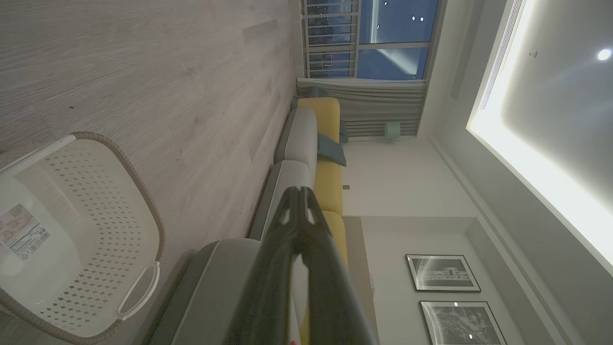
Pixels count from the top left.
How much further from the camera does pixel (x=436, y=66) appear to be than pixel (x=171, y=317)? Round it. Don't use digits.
three hundred nine centimetres

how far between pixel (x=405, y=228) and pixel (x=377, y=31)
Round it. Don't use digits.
three hundred nine centimetres

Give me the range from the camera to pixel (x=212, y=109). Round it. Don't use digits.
one hundred five centimetres

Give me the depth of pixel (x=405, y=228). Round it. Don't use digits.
two hundred eighty-nine centimetres

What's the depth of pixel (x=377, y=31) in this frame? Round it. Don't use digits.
three hundred seventy-five centimetres

